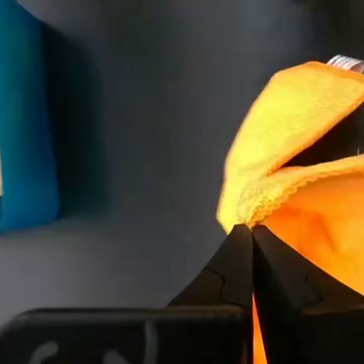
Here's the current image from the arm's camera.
What depth would a depth sensor at the camera report for the small white label near column 347, row 64? Round it. Answer in a sentence. In this image, the depth of the small white label near column 347, row 64 is roughly 22 centimetres.
What's the range from the camera to the spot at pixel column 110, row 268? Round it. Answer in a sentence. The scene depth at the spot at pixel column 110, row 268 is 32 centimetres.
Given the spot at pixel column 301, row 324 and the spot at pixel column 194, row 219, return the one farther from the camera. Answer in a sentence. From the camera's viewpoint, the farther of the spot at pixel column 301, row 324 and the spot at pixel column 194, row 219 is the spot at pixel column 194, row 219.
Tell me the distance from the viewpoint to the spot at pixel column 46, row 238. Round it. Answer in a sentence. Looking through the camera, the spot at pixel column 46, row 238 is about 36 centimetres away.
Assess if the spot at pixel column 344, row 261 is at a larger distance from the camera than the spot at pixel column 104, row 271. Nope.
Along the viewing direction, how far away is the spot at pixel column 193, row 209? Round it. Answer in a sentence. The distance from the camera to the spot at pixel column 193, row 209 is 28 centimetres.
